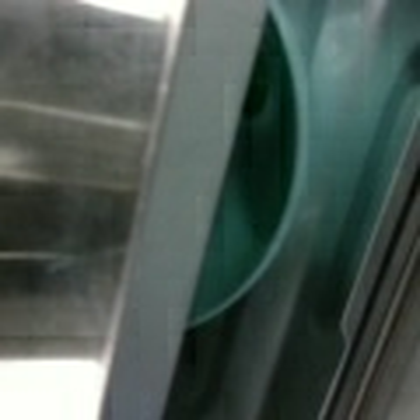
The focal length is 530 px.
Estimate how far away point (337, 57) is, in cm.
17.3
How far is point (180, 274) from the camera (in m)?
0.092
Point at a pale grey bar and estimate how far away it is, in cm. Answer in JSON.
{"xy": [176, 229], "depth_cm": 8.8}
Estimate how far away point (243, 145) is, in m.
0.191
